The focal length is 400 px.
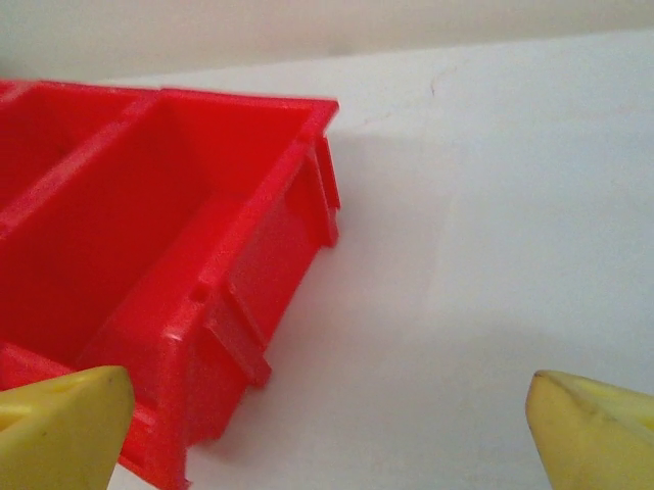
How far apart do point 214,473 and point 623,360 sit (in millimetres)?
185

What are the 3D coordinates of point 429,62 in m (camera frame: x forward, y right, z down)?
(0.368, 0.096, -0.168)

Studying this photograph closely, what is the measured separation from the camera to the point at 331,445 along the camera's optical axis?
17.1 cm

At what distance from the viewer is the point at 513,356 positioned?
0.183 m

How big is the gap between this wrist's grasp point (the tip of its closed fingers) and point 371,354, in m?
0.105

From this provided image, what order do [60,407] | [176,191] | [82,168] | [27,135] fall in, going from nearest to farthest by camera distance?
[60,407] < [82,168] < [176,191] < [27,135]

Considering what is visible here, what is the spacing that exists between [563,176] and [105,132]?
10.77 inches

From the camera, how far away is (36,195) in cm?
19.1

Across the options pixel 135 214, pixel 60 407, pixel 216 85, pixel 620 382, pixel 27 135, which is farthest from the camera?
pixel 216 85

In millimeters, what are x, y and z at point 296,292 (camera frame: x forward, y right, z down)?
(226, -16, 27)

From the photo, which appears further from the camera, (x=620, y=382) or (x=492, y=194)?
(x=492, y=194)

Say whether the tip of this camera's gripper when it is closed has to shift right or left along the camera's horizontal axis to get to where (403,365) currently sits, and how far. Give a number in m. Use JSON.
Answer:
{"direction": "right", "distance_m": 0.035}

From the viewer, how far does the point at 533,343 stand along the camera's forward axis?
0.608 feet

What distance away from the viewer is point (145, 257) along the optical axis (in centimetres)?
24.8

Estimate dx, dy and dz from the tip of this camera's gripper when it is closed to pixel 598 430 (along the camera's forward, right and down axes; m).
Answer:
(-0.022, 0.048, 0.000)

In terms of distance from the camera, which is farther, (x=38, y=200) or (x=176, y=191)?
(x=176, y=191)

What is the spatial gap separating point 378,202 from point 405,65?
183 mm

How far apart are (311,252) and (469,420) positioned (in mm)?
117

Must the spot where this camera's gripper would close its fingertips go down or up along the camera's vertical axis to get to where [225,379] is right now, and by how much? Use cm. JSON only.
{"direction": "down", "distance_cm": 2.3}

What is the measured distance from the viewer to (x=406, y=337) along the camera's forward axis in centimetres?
19.8

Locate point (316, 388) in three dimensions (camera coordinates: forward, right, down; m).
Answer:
(0.189, -0.004, 0.068)

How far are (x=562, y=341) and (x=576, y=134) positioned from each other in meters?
0.163

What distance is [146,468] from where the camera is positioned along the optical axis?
0.145 m

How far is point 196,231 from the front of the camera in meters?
0.268

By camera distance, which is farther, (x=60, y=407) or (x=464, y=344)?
(x=464, y=344)

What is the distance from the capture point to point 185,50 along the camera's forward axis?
45.1cm

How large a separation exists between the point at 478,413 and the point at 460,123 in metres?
0.214
